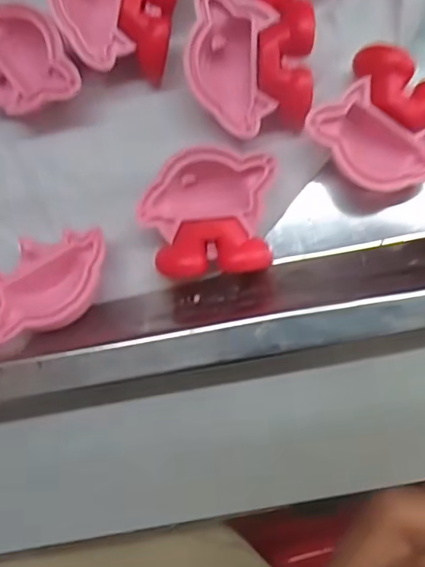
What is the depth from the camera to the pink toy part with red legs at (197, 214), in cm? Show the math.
Edge pixels: (137, 214), (260, 214)
True size parallel to the image plane ≈ 3.3 cm
Size in pixels = 260 − 137 = 123 px
Focal length ≈ 530 px
Depth = focal length × true size ÷ size in pixels = 530 × 3.3 ÷ 123 = 14.2 cm
